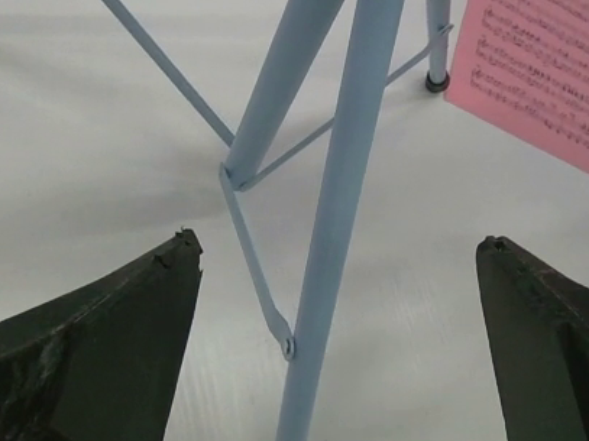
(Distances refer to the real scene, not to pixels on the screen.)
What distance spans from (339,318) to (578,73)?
0.360 meters

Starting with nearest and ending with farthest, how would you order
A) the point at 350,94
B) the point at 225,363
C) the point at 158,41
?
the point at 350,94 < the point at 225,363 < the point at 158,41

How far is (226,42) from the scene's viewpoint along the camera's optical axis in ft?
1.369

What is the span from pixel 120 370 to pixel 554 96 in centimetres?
49.8

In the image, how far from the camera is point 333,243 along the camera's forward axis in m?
0.194

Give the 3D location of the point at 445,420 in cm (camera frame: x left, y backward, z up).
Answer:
(-9.6, -36.0, -12.7)

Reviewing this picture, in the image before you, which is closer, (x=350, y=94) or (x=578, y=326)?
(x=578, y=326)

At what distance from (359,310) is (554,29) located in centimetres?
37.3

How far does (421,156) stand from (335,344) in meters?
0.162

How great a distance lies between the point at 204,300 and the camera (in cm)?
34.7

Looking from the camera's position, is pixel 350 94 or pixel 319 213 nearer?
pixel 350 94

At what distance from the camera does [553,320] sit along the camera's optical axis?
0.090 metres

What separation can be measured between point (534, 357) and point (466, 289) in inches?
12.10

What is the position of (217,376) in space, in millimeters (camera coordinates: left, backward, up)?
(42, -334, -88)

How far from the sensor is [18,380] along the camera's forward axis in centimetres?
7.9

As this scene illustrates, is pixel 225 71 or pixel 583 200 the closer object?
pixel 225 71

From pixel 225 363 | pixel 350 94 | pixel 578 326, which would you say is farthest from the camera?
pixel 225 363

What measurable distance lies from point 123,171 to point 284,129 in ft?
0.366

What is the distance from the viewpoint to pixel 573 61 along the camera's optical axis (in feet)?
1.726

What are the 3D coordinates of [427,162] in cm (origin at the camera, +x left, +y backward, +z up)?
(-10.3, -42.9, 4.5)

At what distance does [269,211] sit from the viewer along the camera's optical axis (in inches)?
14.92

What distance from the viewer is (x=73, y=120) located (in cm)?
36.5

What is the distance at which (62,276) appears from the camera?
33.2 cm
